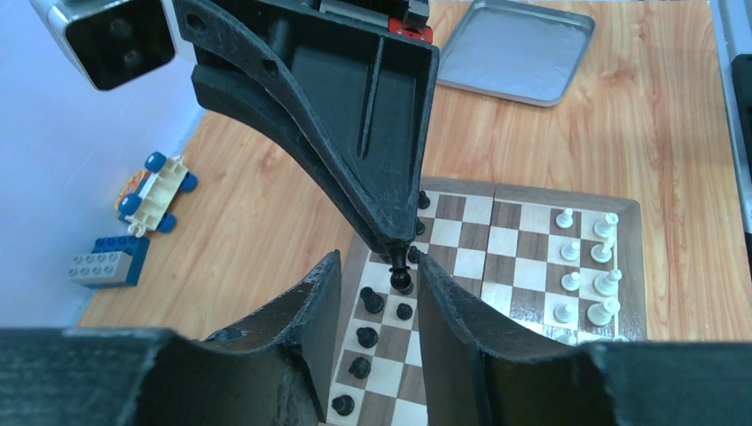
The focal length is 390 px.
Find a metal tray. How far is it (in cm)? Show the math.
Position in the image: (515, 48)
Opposite edges: (450, 37), (579, 63)
Size in the image = √((579 - 450)² + (63 - 37)²) = 132 px
Actual size ≈ 18.7 cm
Depth = focal length × actual size / size in the image = 390 × 18.7 / 132 = 55.2 cm
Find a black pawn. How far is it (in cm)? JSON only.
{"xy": [343, 404], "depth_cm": 33.5}
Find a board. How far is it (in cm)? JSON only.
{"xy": [494, 240], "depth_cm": 39.5}
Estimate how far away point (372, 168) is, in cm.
14.7
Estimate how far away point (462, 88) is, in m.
0.530
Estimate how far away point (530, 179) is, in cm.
45.0
